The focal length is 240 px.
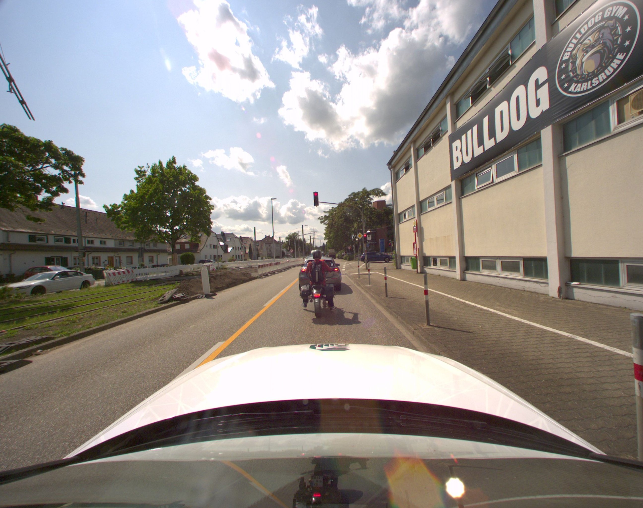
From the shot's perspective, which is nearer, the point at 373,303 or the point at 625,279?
the point at 625,279

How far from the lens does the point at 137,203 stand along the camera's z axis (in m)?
21.0

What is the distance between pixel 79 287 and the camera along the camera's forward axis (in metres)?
15.7

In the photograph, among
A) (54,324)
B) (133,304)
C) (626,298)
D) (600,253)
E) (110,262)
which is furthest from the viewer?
(110,262)

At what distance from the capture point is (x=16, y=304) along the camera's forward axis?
10.7 meters

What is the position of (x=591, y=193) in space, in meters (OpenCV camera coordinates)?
(5.76, -1.26, 5.23)

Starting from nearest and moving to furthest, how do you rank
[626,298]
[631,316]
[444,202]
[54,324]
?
[631,316], [626,298], [54,324], [444,202]

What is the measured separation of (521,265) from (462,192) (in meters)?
4.04

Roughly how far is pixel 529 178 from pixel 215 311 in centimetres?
977

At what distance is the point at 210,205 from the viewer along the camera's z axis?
2887 cm

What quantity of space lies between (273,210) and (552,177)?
26.8 meters

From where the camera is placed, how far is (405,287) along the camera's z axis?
9.36 metres

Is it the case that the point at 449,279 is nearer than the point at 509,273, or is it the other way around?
the point at 509,273

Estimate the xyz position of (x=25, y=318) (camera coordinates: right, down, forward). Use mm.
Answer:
(-9682, 2082, 7742)

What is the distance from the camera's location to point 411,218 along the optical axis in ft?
51.9

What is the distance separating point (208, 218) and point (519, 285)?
28542mm

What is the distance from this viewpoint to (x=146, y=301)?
31.4 ft

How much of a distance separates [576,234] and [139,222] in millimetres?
26510

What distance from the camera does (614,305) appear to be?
193 inches

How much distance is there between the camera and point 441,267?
1231 centimetres

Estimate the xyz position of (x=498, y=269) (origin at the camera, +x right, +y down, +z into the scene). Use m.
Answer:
(5.92, 0.58, 8.24)

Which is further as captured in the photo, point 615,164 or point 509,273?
point 509,273

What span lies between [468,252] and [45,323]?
14.1 metres
